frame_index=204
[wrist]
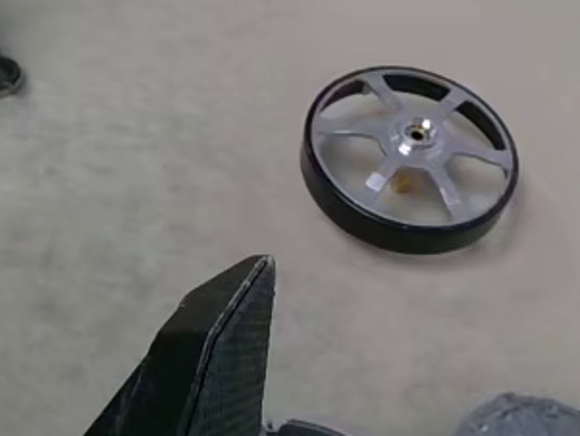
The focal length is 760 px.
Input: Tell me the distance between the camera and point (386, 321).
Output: approx. 25.6 cm
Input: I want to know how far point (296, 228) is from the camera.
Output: approx. 27.6 cm
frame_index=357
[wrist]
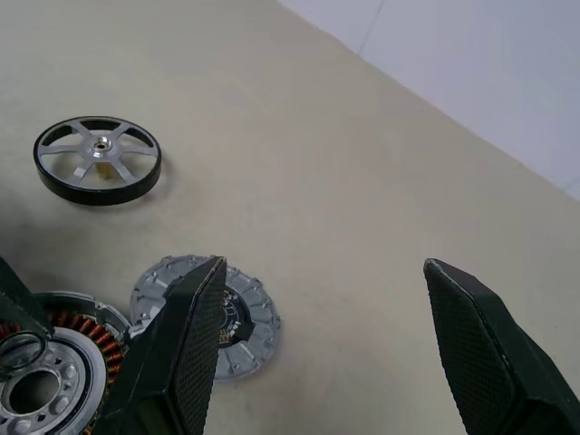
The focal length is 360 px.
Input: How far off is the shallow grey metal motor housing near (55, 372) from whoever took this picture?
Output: approx. 15.5 cm
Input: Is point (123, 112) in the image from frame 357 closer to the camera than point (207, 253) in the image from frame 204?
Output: nope
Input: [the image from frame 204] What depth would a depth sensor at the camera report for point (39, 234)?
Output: approx. 26.3 cm
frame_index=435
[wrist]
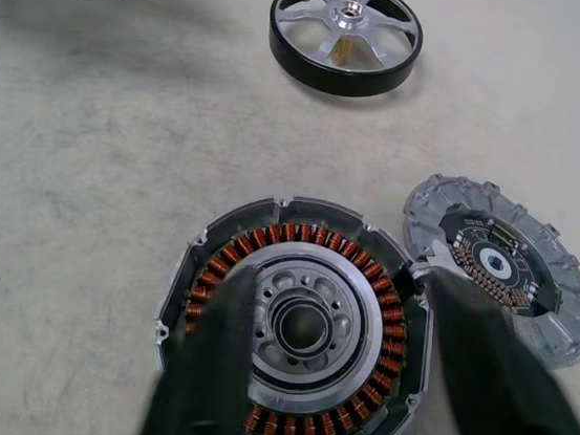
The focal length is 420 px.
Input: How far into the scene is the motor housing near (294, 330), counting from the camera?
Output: approx. 13.6 cm
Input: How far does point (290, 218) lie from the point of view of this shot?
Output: approx. 15.6 cm
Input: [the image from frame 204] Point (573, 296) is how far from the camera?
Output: approx. 27.1 cm
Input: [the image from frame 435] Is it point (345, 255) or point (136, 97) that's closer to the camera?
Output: point (345, 255)
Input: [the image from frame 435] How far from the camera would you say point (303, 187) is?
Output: approx. 18.9 cm
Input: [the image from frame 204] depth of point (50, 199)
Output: approx. 27.2 cm
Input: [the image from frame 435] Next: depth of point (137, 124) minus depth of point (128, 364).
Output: approx. 5.1 cm
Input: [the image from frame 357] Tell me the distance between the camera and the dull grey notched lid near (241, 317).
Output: approx. 21.5 cm
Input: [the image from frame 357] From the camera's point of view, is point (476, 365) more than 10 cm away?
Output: nope
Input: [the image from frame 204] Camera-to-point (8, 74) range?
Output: approx. 29.7 cm
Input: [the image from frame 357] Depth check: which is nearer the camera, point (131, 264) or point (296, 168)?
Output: point (131, 264)
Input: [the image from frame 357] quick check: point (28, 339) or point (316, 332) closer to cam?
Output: point (28, 339)
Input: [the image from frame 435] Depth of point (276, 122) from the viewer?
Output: approx. 20.7 cm
